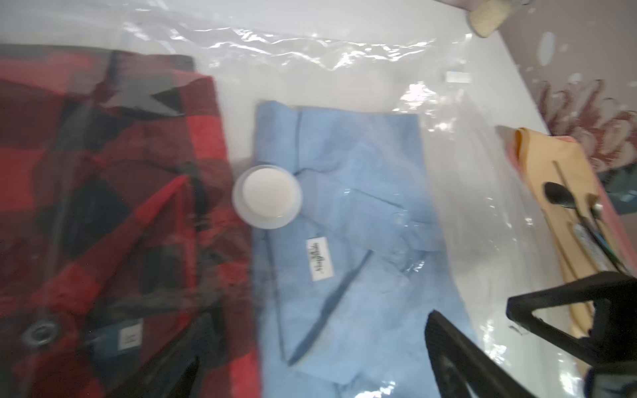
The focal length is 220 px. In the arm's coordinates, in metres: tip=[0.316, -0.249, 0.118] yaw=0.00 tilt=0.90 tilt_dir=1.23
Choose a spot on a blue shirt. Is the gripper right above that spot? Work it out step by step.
Blue shirt: at (362, 192)
Spot straight below the gripper: (272, 305)
Gap right in the image ≈ 0.086 m
Gap up in the image ≈ 0.098 m
Image right, in the arm's axes = (cos(yaw), sin(yaw)) = (cos(0.00), sin(0.00)) = (1.000, 0.000)
Image up, in the arm's axes = (-sin(yaw), cos(yaw)) = (0.000, 1.000)
Move = gap right · image right + gap up · image up = 0.086 · (1.000, 0.000) + 0.098 · (0.000, 1.000) = (0.086, 0.098) m
New position = tip + move = (0.316, -0.249) + (0.086, 0.098) = (0.402, -0.151) m
Length of the move = √(0.086² + 0.098²) = 0.130 m
Lined up (within 0.02 m)? 0.130 ≥ 0.02, so no
